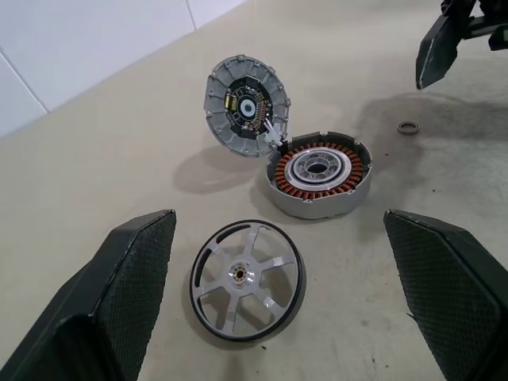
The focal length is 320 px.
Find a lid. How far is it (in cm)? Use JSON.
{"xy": [248, 103], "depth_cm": 27.1}
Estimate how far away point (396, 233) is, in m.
0.098
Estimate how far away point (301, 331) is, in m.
0.201
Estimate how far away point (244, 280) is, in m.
0.208
